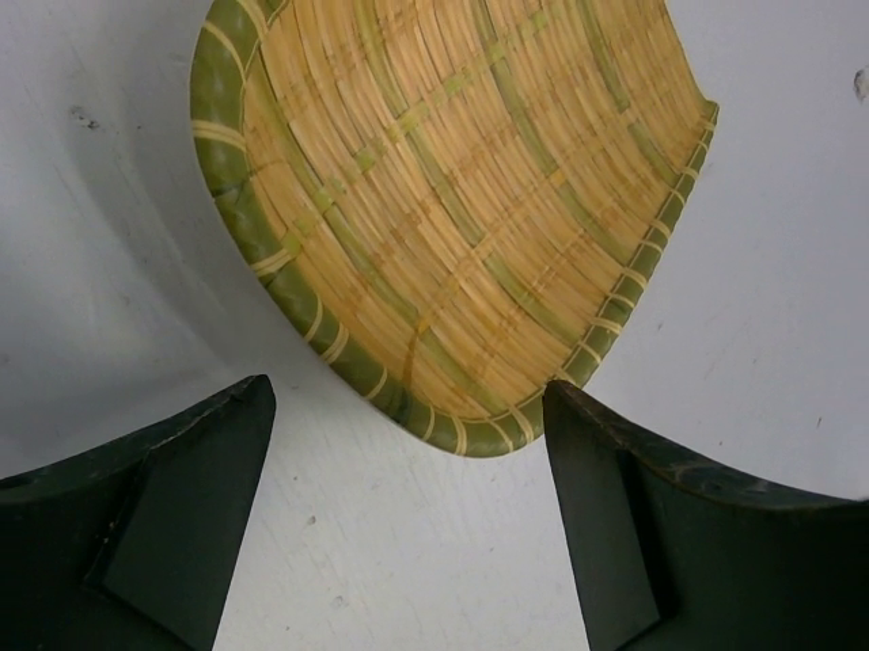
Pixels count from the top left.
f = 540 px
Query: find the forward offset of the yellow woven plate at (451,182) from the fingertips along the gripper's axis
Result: Roughly 7.7 cm
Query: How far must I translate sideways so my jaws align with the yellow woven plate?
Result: Right 1.4 cm
